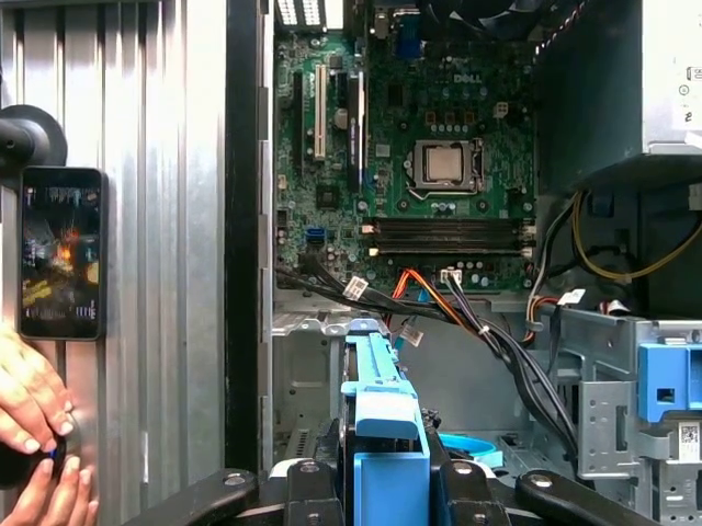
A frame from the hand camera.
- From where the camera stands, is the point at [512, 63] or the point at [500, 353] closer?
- the point at [500, 353]
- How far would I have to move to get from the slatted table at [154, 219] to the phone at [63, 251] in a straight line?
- 89 mm
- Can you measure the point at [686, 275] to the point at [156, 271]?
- 475 mm
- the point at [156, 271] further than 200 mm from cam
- yes
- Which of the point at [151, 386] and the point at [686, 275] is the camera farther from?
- the point at [151, 386]
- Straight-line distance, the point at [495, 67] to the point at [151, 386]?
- 453 mm
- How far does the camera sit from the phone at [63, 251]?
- 409 mm
